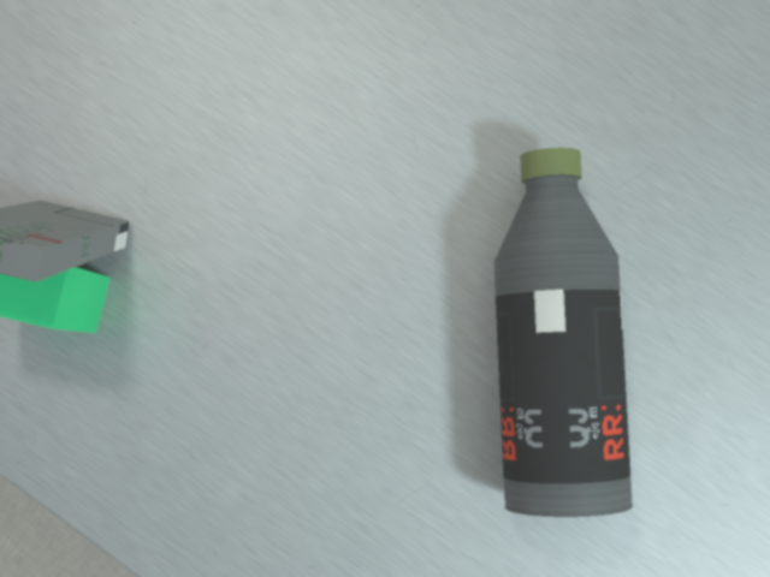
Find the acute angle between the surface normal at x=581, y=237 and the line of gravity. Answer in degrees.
32
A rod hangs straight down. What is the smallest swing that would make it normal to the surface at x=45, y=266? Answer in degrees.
89
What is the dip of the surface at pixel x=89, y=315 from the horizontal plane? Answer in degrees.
90
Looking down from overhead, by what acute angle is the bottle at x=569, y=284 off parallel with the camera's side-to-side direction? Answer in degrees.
88
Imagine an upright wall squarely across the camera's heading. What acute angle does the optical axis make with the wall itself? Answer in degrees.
4
